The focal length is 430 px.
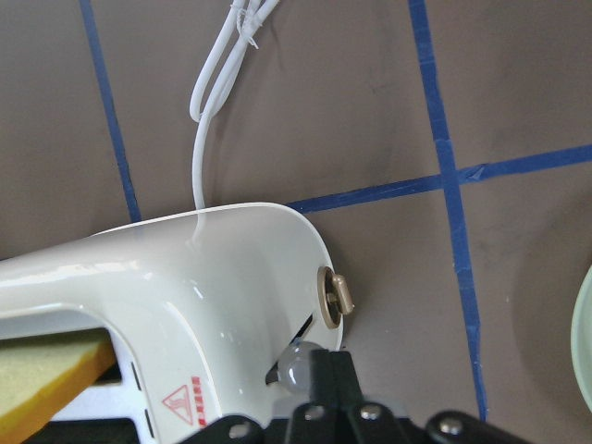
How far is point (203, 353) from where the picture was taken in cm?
16.5

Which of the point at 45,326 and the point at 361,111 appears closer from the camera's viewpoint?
the point at 45,326

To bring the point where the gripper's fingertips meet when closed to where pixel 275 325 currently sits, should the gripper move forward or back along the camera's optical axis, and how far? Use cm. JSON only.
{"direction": "forward", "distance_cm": 3.4}

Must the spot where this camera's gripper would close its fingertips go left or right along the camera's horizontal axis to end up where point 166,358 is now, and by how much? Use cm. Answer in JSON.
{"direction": "left", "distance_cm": 6.4}

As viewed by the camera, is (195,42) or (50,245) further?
(50,245)

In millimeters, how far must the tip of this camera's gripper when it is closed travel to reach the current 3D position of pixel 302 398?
21

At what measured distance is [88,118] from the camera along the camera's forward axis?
34.8cm

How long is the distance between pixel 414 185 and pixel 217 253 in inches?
6.04

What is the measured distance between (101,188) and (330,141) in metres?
0.20

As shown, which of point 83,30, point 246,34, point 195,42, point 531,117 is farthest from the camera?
point 83,30

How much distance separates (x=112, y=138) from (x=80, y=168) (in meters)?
0.04

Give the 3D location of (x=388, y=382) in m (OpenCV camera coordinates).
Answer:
(0.063, 0.120, 0.313)

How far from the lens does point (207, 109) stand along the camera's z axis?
1.000 feet

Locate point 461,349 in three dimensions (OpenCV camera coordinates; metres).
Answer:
(0.110, 0.090, 0.294)

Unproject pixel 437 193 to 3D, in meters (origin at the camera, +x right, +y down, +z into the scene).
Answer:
(0.090, -0.017, 0.283)

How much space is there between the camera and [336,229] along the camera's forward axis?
0.30 m

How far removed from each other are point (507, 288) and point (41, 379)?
0.867 ft

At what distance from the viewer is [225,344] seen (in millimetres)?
167

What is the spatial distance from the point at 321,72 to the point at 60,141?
9.01 inches

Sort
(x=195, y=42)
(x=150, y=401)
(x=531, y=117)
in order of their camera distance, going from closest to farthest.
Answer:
(x=150, y=401), (x=531, y=117), (x=195, y=42)

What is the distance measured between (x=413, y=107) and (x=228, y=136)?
133 millimetres

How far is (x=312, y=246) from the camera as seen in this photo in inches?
10.87

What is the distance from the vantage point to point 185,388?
168 mm

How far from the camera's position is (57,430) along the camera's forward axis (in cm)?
19.8

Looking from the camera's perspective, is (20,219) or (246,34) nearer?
(246,34)

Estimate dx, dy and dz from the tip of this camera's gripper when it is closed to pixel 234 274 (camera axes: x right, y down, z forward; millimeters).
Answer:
(-40, -36, 29)

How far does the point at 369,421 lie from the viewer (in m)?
0.11
